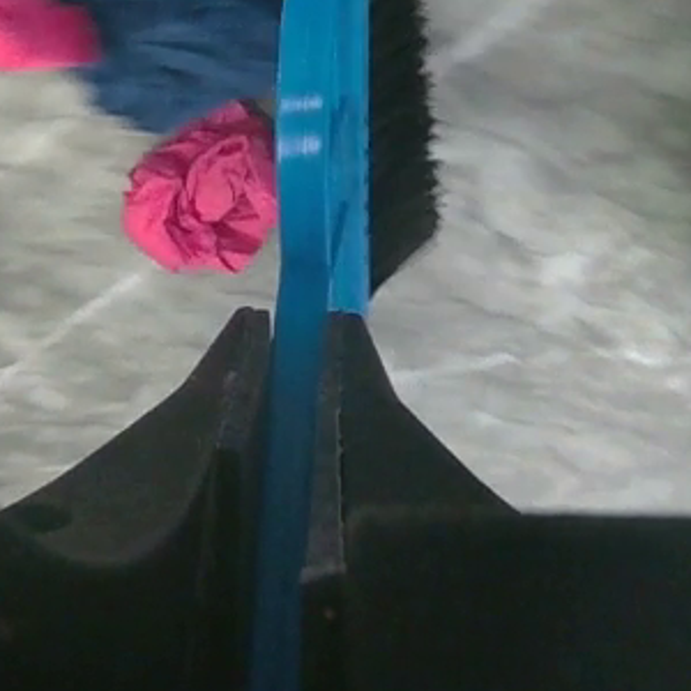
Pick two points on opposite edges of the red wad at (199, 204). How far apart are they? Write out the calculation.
True size ≈ 3.0 cm
Endpoints: (199, 120), (199, 268)
Size in pixels = 268 - 120 = 148 px
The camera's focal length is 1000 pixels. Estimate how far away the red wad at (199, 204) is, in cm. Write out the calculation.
Depth = focal length × true size / size in pixels = 1000 × 3.0 / 148 = 20.3 cm
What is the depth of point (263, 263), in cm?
23.5
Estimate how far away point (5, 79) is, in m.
0.20
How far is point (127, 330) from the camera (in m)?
0.24
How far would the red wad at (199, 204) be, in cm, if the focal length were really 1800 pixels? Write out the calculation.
Depth = focal length × true size / size in pixels = 1800 × 3.0 / 148 = 36.5 cm
